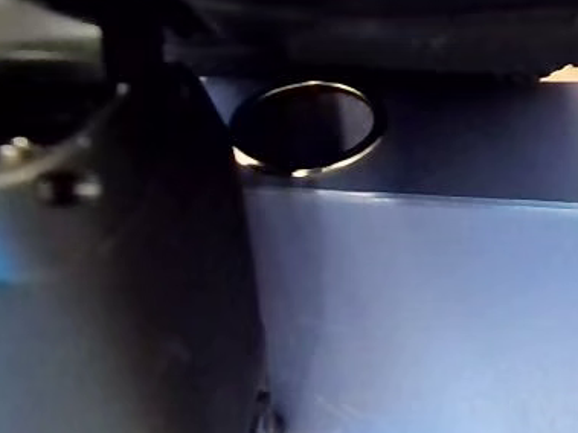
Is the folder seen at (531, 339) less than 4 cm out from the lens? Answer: nope
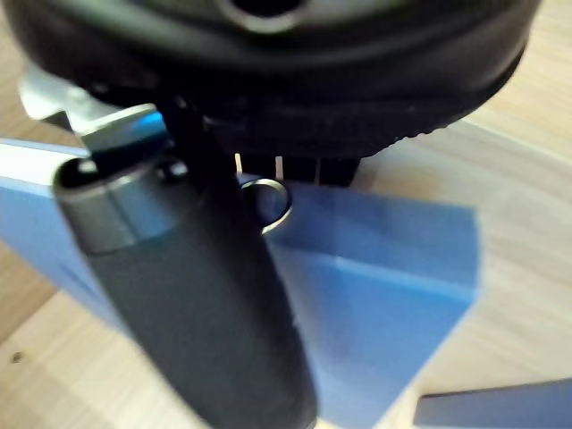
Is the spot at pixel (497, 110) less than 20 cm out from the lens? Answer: yep
